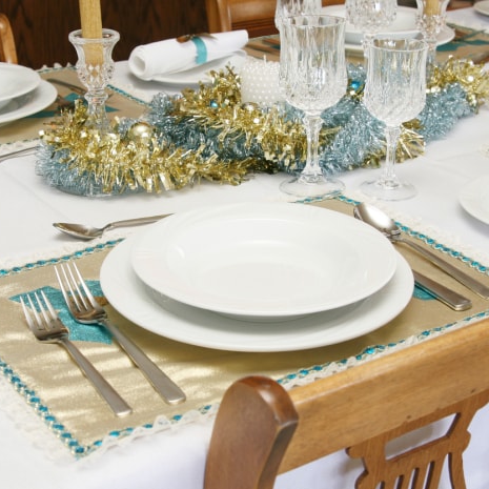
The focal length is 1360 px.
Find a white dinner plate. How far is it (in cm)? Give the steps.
Pixel: (245, 330)
Endpoints: (110, 303), (388, 322)
Size in pixels = sqrt((388 - 110)^2 + (322 - 303)^2) = 279 px
Actual size: about 22.2 cm
Depth = focal length * actual size / size in pixels = 1360 * 22.2 / 279 = 108.2 cm
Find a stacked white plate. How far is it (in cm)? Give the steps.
Pixel: (257, 277)
Endpoints: (101, 277), (412, 279)
Size in pixels = sqrt((412 - 101)^2 + (279 - 277)^2) = 311 px
Actual size: about 26.2 cm
Depth = focal length * actual size / size in pixels = 1360 * 26.2 / 311 = 114.6 cm
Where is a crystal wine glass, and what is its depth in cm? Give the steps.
Pixel: (313, 88)
Endpoints: (311, 196), (313, 17)
Size in pixels = sqrt((313 - 311)^2 + (196 - 17)^2) = 179 px
Actual size: about 17.6 cm
Depth = focal length * actual size / size in pixels = 1360 * 17.6 / 179 = 133.7 cm
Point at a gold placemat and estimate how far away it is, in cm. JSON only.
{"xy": [177, 358], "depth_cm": 106.8}
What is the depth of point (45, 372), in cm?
104.6
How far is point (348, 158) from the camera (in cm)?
143.2
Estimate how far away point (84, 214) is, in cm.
134.2
